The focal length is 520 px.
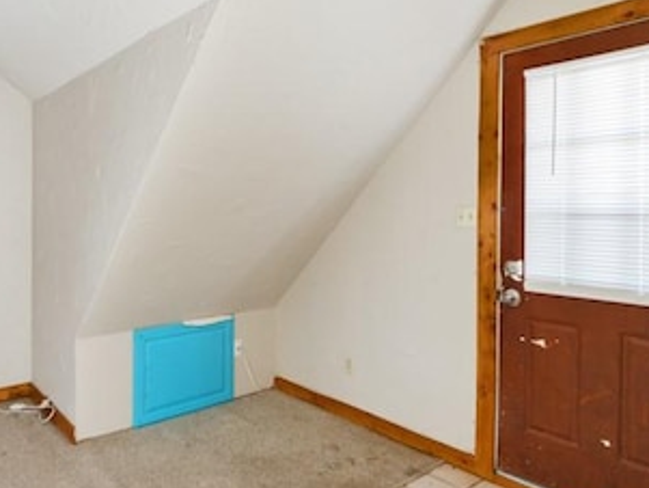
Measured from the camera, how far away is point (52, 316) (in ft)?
10.2

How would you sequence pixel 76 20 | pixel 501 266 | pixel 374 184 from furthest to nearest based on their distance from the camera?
1. pixel 374 184
2. pixel 501 266
3. pixel 76 20

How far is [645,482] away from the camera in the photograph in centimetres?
240

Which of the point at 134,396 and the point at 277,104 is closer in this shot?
the point at 277,104

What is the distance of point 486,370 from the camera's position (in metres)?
2.78

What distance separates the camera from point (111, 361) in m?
2.97

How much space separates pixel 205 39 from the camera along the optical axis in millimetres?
1864

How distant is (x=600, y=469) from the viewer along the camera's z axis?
2.51m

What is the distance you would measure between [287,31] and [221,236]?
118 cm

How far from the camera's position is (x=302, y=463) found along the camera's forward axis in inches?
112

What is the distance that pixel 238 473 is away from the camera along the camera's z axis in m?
2.66

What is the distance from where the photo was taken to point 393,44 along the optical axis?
247 centimetres

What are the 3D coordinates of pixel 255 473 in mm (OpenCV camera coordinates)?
(-385, 1188, 2683)

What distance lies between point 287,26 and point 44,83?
6.07 feet

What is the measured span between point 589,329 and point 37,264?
3192 millimetres

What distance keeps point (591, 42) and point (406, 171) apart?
1.02 m

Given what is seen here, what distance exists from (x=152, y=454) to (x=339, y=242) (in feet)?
5.66

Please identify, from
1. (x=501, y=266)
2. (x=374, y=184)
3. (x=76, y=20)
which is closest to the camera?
(x=76, y=20)

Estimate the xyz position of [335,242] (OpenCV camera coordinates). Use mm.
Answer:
(26, -7, 3531)

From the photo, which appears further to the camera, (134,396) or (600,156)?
(134,396)

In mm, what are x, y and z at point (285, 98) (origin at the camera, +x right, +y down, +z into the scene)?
(-198, -643, 2325)

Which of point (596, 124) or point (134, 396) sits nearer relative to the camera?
point (596, 124)

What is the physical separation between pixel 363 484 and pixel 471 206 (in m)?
1.49
